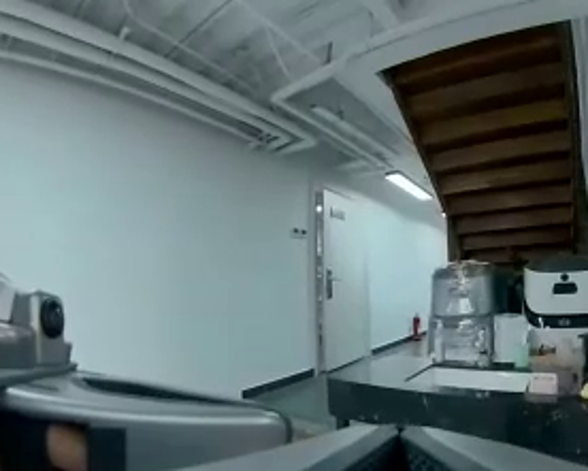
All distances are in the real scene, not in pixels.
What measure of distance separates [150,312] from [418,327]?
380.2 cm

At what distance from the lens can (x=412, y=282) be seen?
15.941 feet

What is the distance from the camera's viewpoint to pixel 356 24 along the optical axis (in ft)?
6.450

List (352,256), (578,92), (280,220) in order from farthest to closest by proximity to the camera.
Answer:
1. (352,256)
2. (280,220)
3. (578,92)

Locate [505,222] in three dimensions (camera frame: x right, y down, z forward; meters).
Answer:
(2.078, -0.174, 2.709)

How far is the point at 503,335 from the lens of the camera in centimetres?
156.4

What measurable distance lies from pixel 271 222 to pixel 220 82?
133.2 centimetres

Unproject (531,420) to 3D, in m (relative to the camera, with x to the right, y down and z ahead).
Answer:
(0.625, 0.522, 0.623)

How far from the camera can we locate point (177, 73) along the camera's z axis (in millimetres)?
2202

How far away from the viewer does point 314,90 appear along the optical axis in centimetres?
267.9

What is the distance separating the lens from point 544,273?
5.475ft

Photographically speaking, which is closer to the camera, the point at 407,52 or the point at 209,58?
the point at 407,52

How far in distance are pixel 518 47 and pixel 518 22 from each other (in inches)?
11.64

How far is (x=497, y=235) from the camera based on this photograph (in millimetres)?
2950

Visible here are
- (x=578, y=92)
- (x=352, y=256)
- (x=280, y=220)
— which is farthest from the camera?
(x=352, y=256)

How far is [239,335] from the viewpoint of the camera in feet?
9.194

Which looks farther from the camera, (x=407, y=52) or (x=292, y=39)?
(x=292, y=39)

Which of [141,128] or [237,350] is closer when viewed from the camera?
[141,128]

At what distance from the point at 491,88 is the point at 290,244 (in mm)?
2313

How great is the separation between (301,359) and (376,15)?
300.3cm

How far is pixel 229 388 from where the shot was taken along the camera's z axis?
263.8 cm

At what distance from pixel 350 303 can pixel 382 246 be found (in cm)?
108.4

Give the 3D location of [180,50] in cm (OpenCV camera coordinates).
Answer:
(-91.1, -136.2, 234.7)
